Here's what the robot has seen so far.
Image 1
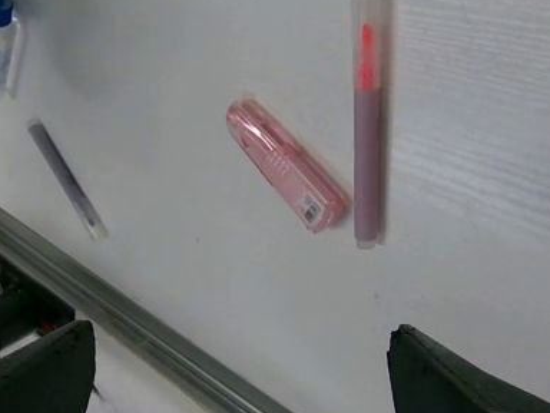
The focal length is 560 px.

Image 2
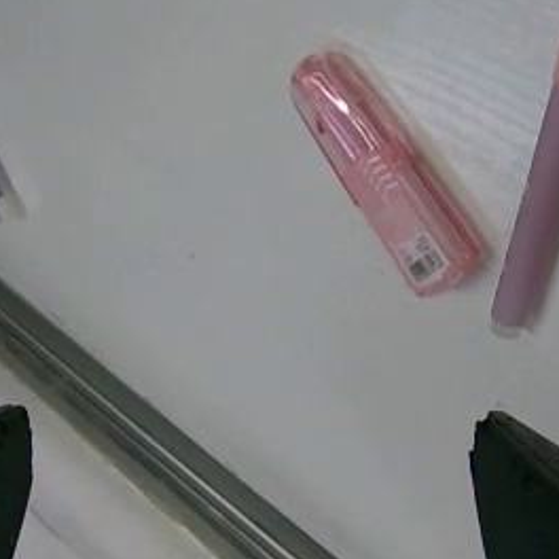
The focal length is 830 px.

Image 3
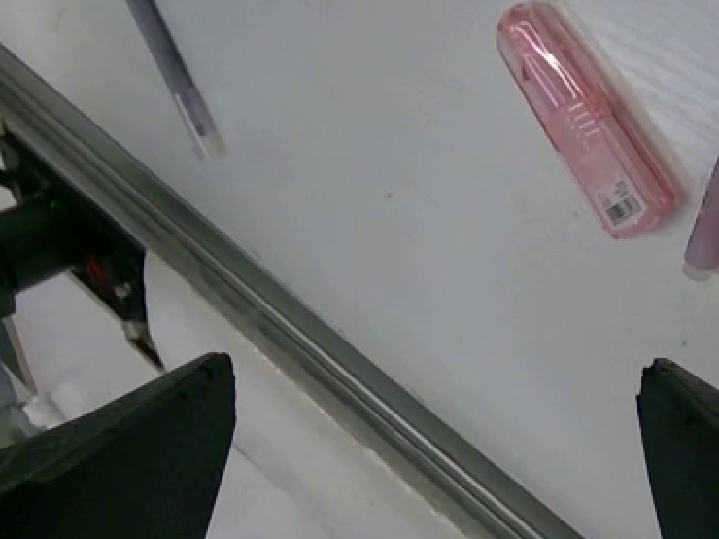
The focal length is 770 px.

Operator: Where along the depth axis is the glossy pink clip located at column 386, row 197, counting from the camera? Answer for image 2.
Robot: Roughly 25.8 centimetres from the viewpoint.
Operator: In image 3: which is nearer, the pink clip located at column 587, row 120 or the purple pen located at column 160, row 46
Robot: The nearer one is the pink clip.
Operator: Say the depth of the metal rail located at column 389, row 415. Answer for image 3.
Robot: 43.2 centimetres from the camera.
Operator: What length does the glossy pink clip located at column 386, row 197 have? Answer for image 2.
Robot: Around 8.5 centimetres long.
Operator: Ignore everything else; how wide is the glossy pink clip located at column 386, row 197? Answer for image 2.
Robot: Somewhere near 2.7 centimetres.
